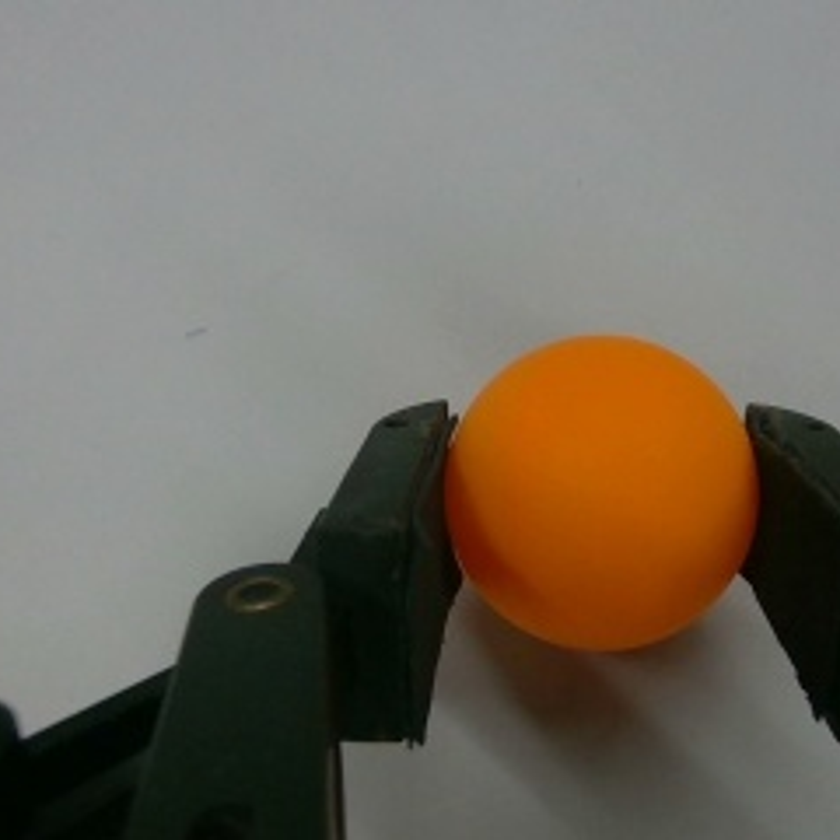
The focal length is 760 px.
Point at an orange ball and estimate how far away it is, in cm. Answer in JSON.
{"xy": [600, 484], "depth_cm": 7.5}
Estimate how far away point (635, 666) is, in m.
0.118
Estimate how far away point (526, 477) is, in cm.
7.6
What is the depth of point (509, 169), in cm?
15.8
